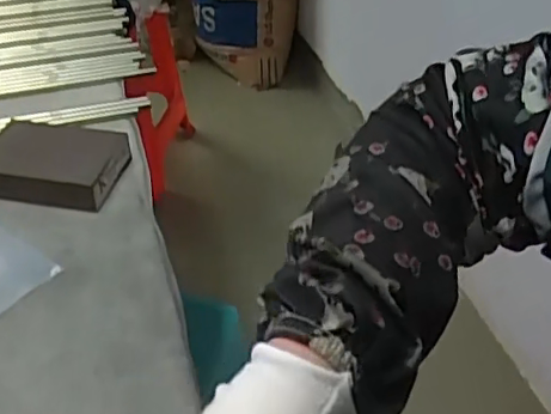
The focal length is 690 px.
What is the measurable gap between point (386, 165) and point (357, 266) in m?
0.055

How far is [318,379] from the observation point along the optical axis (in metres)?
0.246

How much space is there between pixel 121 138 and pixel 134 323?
6.86 inches

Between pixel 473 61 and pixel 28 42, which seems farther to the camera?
pixel 28 42

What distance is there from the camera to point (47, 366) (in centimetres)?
37.4

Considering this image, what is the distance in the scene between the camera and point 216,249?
179.9 cm

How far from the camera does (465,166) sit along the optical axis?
12.17 inches

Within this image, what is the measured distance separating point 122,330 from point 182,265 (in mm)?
1384

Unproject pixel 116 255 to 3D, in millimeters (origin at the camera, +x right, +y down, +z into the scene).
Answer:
(-103, 31, 448)

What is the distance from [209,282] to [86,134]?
1.294 m

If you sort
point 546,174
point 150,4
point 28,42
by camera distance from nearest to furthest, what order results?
point 546,174 < point 28,42 < point 150,4

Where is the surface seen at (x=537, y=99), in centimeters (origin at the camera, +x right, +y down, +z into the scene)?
(11.0, -4.5, 29.0)

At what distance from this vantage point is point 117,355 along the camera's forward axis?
1.251 feet

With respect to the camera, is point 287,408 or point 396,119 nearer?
point 287,408

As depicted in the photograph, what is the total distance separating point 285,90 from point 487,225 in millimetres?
2016

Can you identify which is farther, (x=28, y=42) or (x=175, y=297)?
(x=28, y=42)

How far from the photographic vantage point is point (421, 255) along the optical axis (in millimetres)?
292

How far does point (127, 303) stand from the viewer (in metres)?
0.409

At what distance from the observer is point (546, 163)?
28.1 centimetres

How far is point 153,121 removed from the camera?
1.908 metres

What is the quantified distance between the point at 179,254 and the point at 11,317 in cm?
136.6

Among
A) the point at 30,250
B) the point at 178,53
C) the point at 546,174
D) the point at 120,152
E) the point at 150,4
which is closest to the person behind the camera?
the point at 546,174

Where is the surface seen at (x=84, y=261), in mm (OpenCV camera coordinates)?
(-123, 35, 443)
